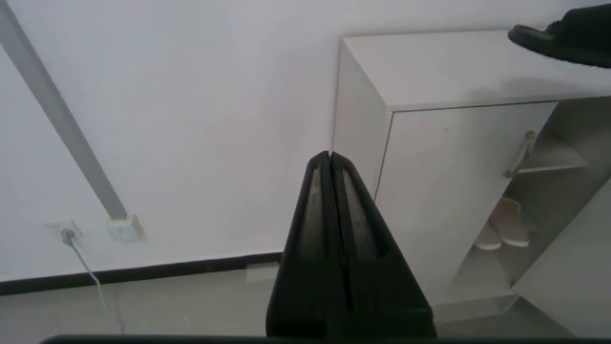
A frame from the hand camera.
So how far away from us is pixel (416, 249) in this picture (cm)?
Approximately 65.3 centimetres.
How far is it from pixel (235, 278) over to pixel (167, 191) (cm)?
Approximately 43.0 centimetres.
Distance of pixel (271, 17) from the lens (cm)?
Approximately 60.3 centimetres.
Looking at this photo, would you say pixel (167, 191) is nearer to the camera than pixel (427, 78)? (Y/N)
N.
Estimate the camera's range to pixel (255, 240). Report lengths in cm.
Approximately 104.2 centimetres.
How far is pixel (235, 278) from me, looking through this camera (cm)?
Approximately 110.5 centimetres.
